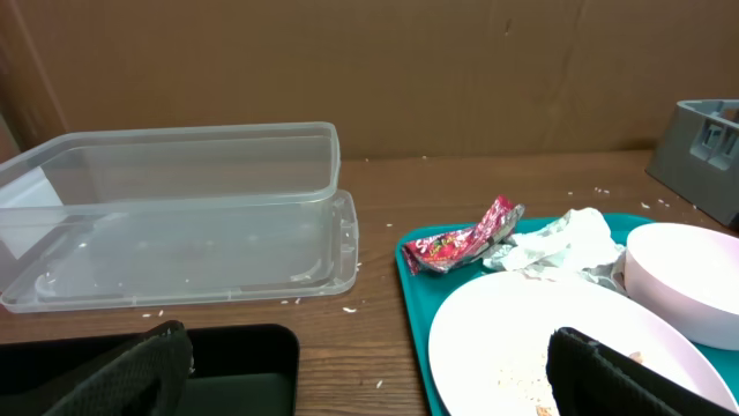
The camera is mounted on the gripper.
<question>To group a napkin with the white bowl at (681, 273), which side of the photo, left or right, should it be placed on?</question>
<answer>right</answer>
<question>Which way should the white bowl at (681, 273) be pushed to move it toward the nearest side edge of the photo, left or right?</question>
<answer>right</answer>
